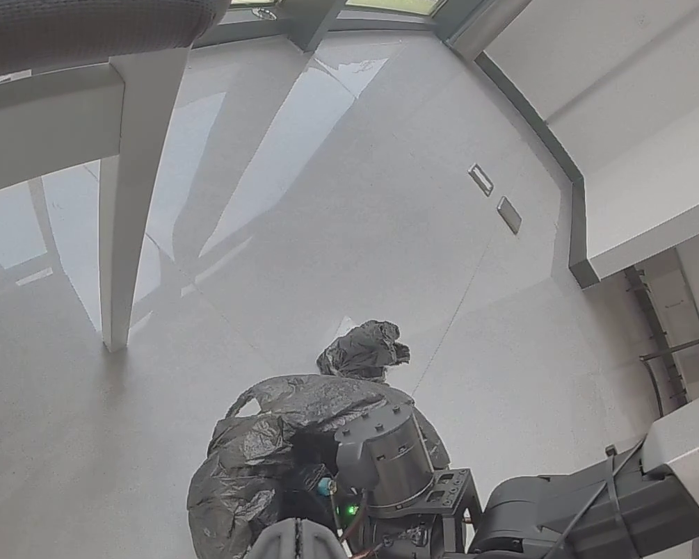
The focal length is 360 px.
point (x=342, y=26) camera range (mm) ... 1228
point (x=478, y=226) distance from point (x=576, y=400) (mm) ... 670
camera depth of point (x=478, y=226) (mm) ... 1112
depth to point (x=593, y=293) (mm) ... 1637
